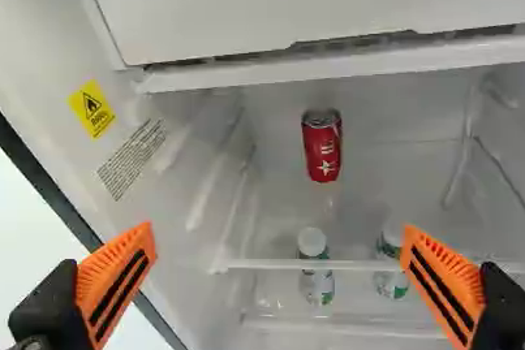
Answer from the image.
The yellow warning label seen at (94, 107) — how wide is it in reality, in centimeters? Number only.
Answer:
2.3
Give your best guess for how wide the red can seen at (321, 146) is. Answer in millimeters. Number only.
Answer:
52
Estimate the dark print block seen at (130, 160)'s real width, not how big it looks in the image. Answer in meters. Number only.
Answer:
0.028
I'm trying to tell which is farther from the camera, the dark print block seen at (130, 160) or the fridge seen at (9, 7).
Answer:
dark print block
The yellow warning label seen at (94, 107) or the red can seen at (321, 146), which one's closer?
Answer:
yellow warning label
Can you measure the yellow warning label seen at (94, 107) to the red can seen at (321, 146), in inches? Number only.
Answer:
11.4
